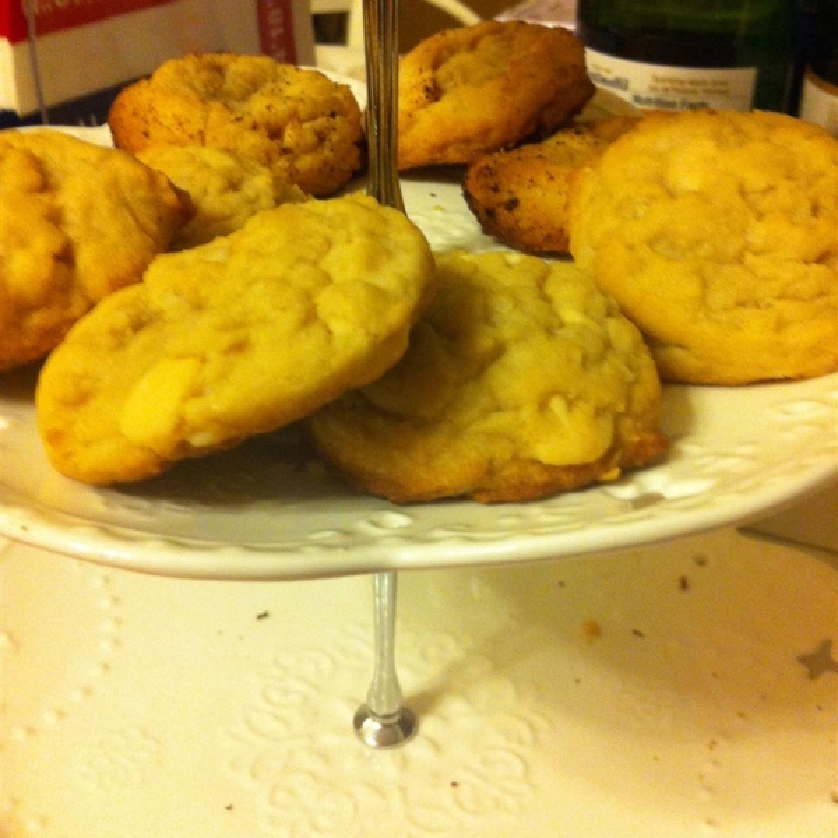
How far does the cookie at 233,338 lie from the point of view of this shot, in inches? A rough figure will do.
approximately 9 in
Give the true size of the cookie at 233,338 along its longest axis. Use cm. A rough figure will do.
approximately 7 cm
